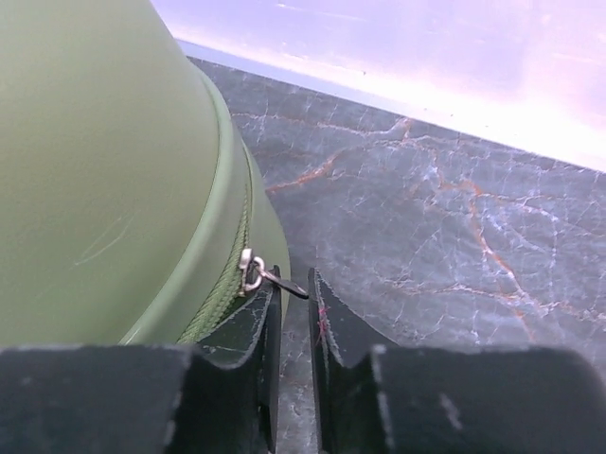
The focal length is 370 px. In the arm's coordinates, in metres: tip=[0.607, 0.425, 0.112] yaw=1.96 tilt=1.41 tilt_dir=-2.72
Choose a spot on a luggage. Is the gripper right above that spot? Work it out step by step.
Luggage: at (135, 205)
Where the gripper would land: (329, 335)
Gap right in the picture ≈ -0.028 m
Gap up in the picture ≈ -0.004 m
Picture right, in the arm's axes = (cos(yaw), sin(yaw)) = (cos(1.96), sin(1.96)) = (-0.379, 0.925)
Picture up, in the arm's axes = (-sin(yaw), cos(yaw)) = (-0.925, -0.379)
Move = gap right * picture right + gap up * picture up = -0.028 * (-0.379, 0.925) + (-0.004) * (-0.925, -0.379) = (0.014, -0.024) m
Target = tip + move = (0.607, 0.425) + (0.014, -0.024) = (0.621, 0.401) m
Distance to move = sqrt(0.014^2 + (-0.024)^2) = 0.028 m
Lined up (within 0.02 m)? 0.028 >= 0.02, so no
